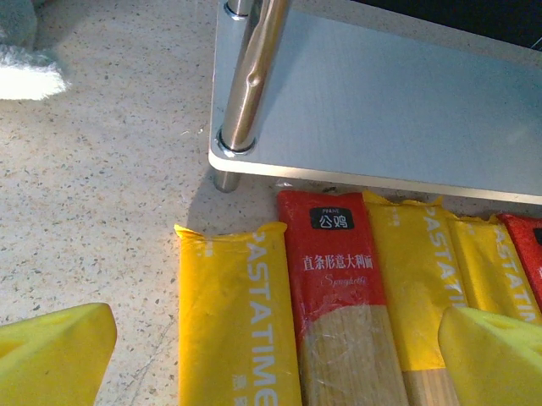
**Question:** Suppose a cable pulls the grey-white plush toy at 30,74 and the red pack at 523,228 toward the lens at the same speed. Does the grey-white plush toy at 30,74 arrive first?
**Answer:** yes

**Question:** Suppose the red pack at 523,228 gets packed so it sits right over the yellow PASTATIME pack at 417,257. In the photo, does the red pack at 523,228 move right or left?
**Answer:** left

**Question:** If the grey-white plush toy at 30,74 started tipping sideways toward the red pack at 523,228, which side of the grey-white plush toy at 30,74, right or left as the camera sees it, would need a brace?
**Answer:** right

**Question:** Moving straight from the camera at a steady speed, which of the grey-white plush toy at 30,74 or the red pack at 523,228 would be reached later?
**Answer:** the red pack

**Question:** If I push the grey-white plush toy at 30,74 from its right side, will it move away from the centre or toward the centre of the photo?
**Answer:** away from the centre

